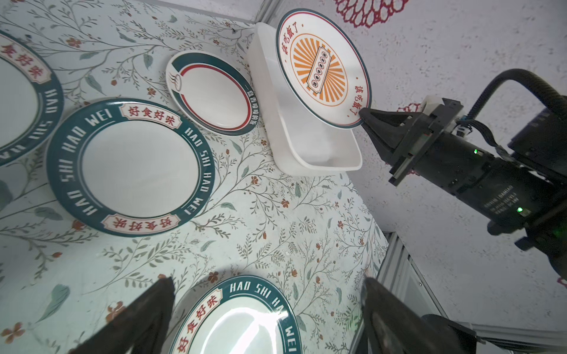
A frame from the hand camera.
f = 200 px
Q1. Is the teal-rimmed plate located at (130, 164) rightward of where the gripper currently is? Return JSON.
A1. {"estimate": false}

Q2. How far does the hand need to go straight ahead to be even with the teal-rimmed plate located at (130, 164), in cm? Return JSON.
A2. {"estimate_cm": 17}

